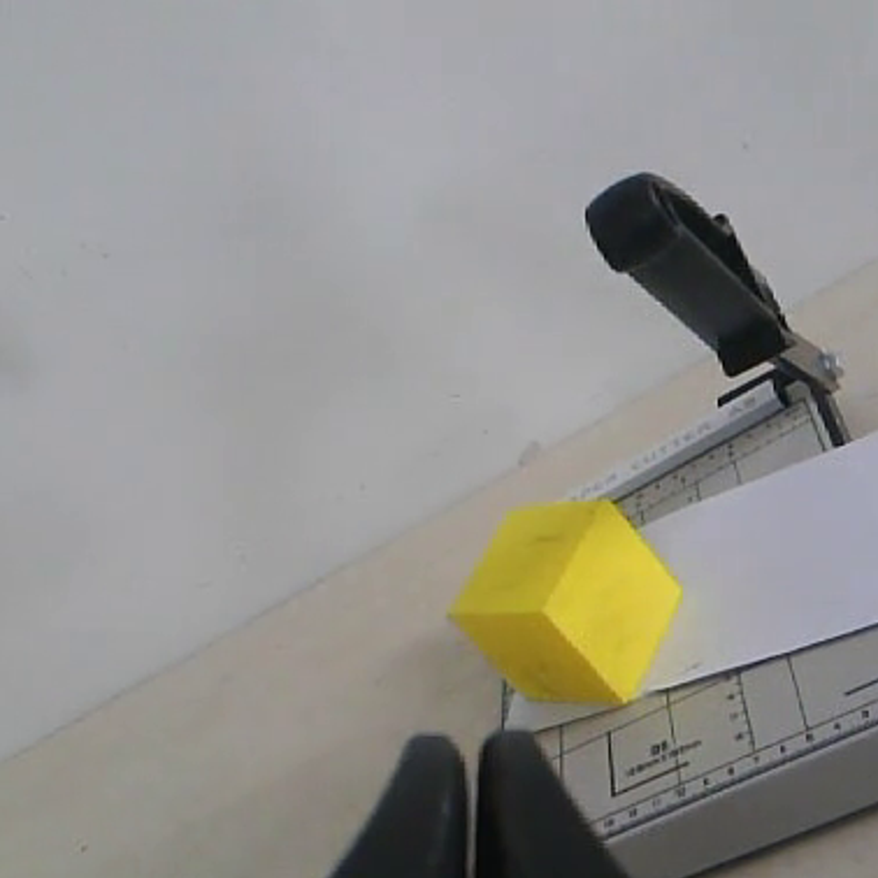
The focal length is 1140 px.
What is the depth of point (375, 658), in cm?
69.7
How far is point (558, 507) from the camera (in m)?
0.480
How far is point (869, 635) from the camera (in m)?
0.408
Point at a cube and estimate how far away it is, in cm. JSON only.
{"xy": [570, 602], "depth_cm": 44.2}
